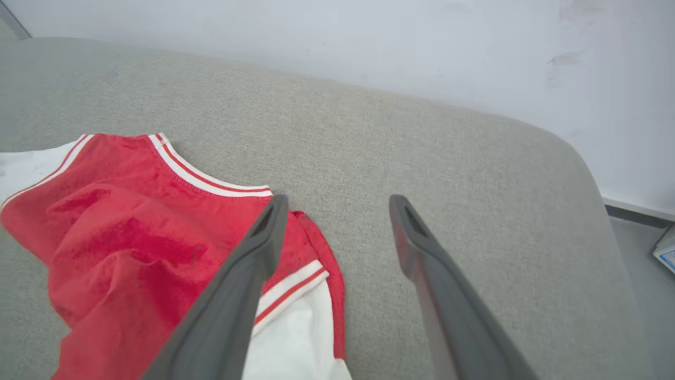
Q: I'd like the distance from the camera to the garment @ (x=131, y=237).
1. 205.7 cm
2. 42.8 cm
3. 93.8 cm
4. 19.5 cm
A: 4
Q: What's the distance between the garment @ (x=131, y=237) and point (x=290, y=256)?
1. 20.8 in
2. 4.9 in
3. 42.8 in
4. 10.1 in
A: 2
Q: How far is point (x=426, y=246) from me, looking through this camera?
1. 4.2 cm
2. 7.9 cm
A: 2
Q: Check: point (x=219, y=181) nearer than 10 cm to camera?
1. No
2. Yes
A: 1
